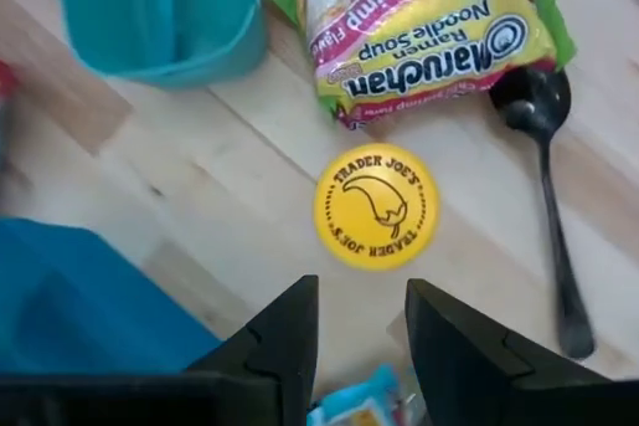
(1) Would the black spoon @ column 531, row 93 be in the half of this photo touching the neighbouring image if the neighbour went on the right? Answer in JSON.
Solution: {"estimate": "yes"}
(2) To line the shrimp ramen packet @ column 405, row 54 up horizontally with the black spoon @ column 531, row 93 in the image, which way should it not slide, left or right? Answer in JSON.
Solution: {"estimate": "left"}
